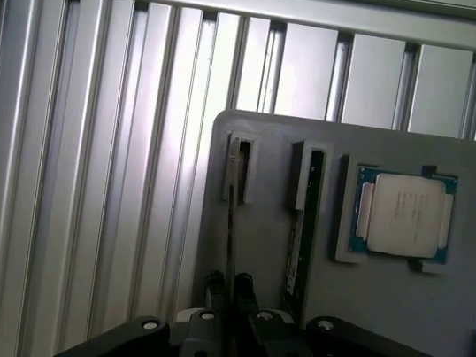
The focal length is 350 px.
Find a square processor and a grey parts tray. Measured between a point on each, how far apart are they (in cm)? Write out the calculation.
Square processor: at (401, 210), depth ≈ 17.9 cm
Grey parts tray: at (431, 313), depth ≈ 19.4 cm
Gap across the image ≈ 6.4 cm
Depth gap = 19.4 - 17.9 = 1.5 cm
Distance = √(gap across the image² + depth gap²) = √(6.4² + 1.5²) = 6.6 cm
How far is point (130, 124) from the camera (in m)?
0.203
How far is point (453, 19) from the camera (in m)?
0.201
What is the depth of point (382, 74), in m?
0.200
